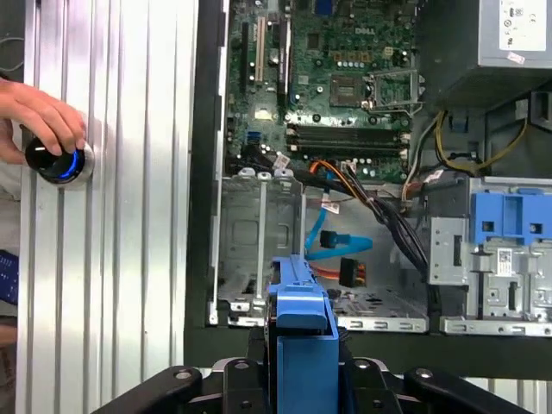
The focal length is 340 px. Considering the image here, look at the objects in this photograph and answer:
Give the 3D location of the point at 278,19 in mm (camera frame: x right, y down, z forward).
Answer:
(6, -255, 452)

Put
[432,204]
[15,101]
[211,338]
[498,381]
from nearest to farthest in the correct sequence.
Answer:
[211,338] < [432,204] < [15,101] < [498,381]

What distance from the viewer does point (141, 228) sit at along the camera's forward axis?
47.2cm

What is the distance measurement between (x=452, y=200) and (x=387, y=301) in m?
0.144

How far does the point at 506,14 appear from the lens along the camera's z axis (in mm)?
313

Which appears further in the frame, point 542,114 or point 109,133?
point 109,133

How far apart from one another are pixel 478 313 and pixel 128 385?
1.457 feet

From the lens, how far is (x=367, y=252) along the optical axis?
1.524 ft

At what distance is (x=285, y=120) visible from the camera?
0.453 m

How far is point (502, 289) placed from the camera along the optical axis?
305 millimetres

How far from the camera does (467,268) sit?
1.001 ft

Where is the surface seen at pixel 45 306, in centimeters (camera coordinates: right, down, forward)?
(-31.6, 13.2, 46.8)

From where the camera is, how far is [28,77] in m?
0.476

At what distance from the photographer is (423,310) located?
0.336m

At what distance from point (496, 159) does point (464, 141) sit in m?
0.075

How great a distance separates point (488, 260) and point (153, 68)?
1.536ft

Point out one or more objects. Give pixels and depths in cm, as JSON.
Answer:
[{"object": "knob", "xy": [56, 165], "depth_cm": 42.9}]

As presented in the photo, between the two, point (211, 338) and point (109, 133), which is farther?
point (109, 133)
